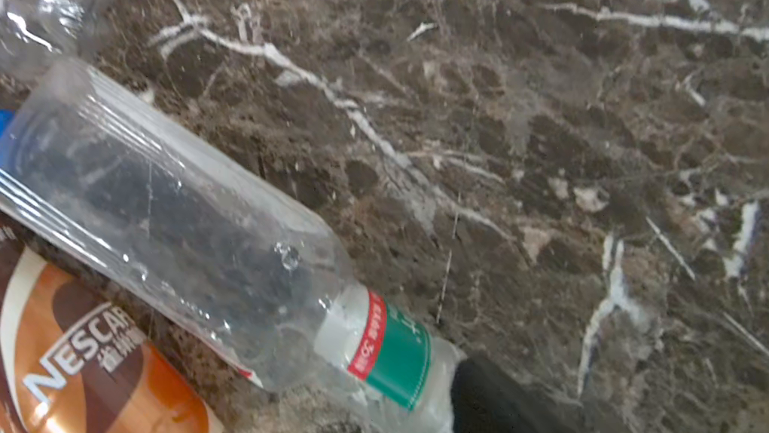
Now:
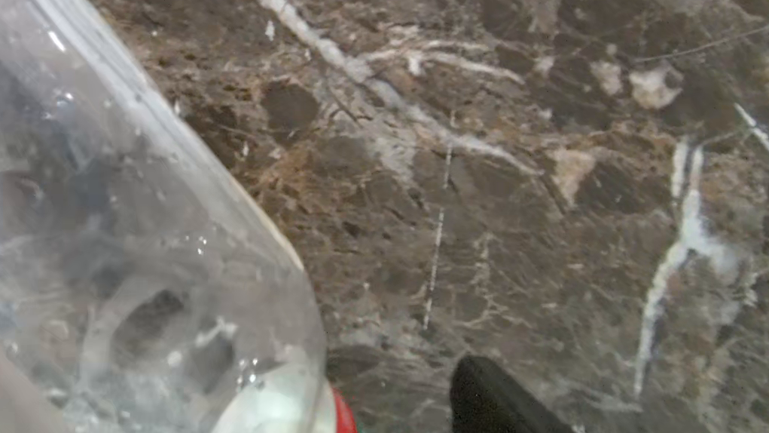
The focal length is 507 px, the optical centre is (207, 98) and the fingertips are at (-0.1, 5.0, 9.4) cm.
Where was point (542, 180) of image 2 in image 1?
[515, 244]
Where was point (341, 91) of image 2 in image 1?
[392, 171]
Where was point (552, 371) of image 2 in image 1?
[520, 366]
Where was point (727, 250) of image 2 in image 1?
[641, 310]
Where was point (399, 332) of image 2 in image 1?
[420, 321]
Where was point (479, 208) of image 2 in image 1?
[474, 254]
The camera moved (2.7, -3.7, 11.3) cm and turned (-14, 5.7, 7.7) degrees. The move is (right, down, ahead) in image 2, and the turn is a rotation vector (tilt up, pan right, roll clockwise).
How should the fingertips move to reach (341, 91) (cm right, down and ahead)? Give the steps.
Same point in image 1: (392, 171)
Lens distortion: small, but non-square pixels can throw off triangulation
Depth ≈ 14.4 cm
Right of the camera = (x − centre x) × depth ÷ focal length = (341 − 207) × 14.4 ÷ 507 = 3.8 cm
Down from the camera = (y − centre y) × depth ÷ focal length = (91 − 98) × 14.4 ÷ 507 = -0.2 cm
From the fingertips = (right, down, depth) − fingertips = (3.8, -0.2, 14.4) − (-0.1, 5.0, 9.4) = (3.9, -5.2, 5.0) cm
Between the fingers? no
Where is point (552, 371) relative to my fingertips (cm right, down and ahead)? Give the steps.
Same point in image 1: (520, 366)
Lens distortion: small
With the camera's turn undone = (520, 366) rotated by (14, -5.7, -7.7) degrees = (454, 180)
Shift in y = 180 − 371 = -191 px
Pixels from centre = 180 − 98 = 82 px
Depth = (focal length × move down − pixels from centre × move ahead) ÷ shift = (507 × (-3.7) − 82 × 11.3) ÷ (-191) = (-1875.9 − 926.6) ÷ (-191) = -2802.5 ÷ (-191) = 14.7 cm
Right of the camera ≈ 10.0 cm
Down from the camera ≈ 7.4 cm
From the fingertips = (right, down, depth) − fingertips = (10.0, 7.4, 14.7) − (-0.1, 5.0, 9.4) = (10.1, 2.4, 5.3) cm
Between the fingers? no
